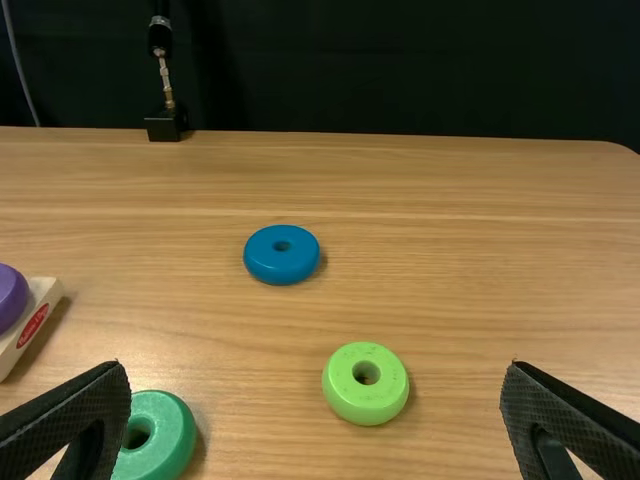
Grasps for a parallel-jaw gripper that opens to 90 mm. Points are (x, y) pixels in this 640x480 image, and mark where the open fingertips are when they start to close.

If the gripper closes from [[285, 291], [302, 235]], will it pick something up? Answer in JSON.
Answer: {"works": true}

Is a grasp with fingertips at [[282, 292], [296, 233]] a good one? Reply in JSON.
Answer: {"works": true}

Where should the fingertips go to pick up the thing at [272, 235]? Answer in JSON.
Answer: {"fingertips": [[232, 261], [330, 257]]}

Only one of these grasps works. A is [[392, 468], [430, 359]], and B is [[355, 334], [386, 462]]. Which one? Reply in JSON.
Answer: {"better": "B", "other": "slips"}

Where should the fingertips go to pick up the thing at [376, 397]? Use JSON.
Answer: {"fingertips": [[307, 377], [423, 404]]}

